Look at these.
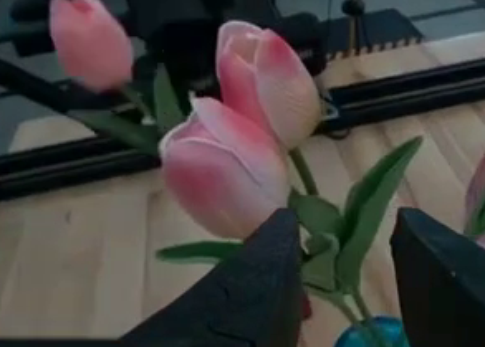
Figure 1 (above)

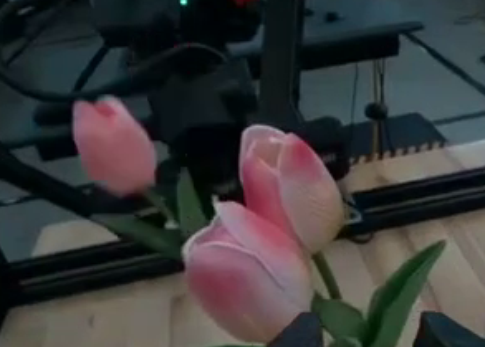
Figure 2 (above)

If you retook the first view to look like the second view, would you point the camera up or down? up
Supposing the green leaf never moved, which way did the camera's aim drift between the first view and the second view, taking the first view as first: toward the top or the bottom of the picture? the top
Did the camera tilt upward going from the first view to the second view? yes
